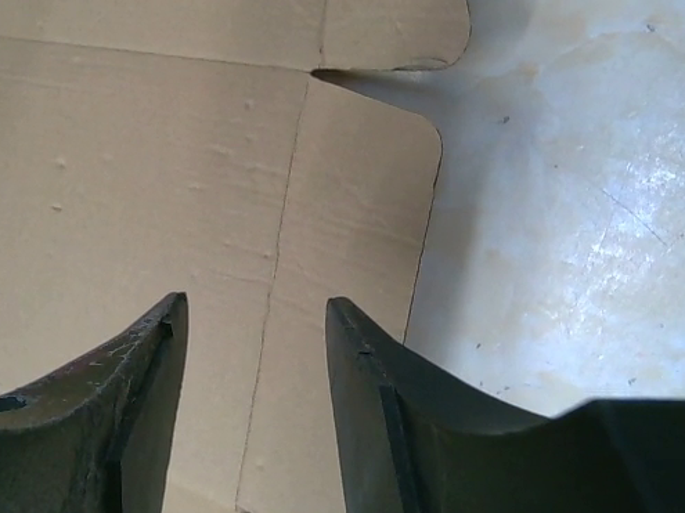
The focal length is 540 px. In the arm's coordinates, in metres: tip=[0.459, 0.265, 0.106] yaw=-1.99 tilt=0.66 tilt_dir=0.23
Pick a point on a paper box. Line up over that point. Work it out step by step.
Paper box: pixel (80, 123)
Spot straight below the gripper: (318, 236)
Error right in the picture ≈ -0.114 m
Error up in the picture ≈ 0.030 m
Picture right, in the arm's axes = (cos(yaw), sin(yaw)) = (cos(-1.99), sin(-1.99)) = (-0.407, -0.913)
Picture up, in the arm's axes = (-sin(yaw), cos(yaw)) = (0.913, -0.407)
Move = error right × picture right + error up × picture up = -0.114 × (-0.407, -0.913) + 0.030 × (0.913, -0.407) = (0.074, 0.092) m
Target = tip + move = (0.459, 0.265) + (0.074, 0.092) = (0.533, 0.357) m
Distance to move = √(0.074² + 0.092²) = 0.118 m
Lined up before moving (within 0.02 m)? 0.118 ≥ 0.02, so no
